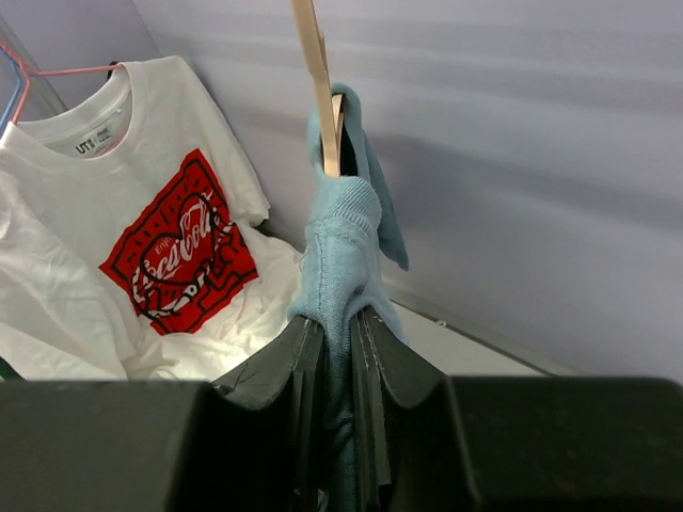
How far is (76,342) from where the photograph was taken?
1.573 feet

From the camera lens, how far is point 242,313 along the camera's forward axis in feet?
2.226

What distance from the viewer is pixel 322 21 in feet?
1.414

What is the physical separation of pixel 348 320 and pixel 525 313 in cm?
48.3

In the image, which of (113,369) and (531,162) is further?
(113,369)

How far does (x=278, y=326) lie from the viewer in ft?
2.178

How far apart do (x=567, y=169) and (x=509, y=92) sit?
0.086 meters

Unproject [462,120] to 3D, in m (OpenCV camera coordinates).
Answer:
(0.120, -0.129, 0.403)

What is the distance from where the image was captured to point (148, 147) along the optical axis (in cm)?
57.1

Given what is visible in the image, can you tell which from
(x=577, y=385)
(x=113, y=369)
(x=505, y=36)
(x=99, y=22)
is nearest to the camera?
(x=577, y=385)

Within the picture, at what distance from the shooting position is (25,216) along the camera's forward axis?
431 millimetres

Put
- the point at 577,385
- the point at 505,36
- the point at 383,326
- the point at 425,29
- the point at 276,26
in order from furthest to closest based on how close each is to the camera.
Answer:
the point at 276,26
the point at 425,29
the point at 505,36
the point at 383,326
the point at 577,385

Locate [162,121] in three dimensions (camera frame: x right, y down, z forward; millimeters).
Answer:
(-244, -186, 583)

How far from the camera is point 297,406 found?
0.075 metres

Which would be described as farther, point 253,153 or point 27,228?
point 253,153

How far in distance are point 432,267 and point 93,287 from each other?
43.5 centimetres

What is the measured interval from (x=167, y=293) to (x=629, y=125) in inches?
25.29

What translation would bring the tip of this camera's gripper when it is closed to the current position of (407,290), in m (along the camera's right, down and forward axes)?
(0.112, 0.038, 0.534)

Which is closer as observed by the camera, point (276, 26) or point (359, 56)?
point (359, 56)

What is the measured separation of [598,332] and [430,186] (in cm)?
25.6

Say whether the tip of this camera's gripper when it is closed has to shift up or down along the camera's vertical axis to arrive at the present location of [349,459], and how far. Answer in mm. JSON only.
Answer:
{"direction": "down", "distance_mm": 27}

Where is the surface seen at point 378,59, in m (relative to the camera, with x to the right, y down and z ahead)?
(0.041, -0.195, 0.418)

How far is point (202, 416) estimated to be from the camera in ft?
0.118

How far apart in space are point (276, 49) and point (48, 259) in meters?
0.350

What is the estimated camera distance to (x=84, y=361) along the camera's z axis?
489mm

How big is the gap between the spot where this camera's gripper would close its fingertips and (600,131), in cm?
30.0

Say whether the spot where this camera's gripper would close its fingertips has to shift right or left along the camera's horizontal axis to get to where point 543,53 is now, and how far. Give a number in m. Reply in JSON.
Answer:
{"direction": "right", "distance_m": 0.158}
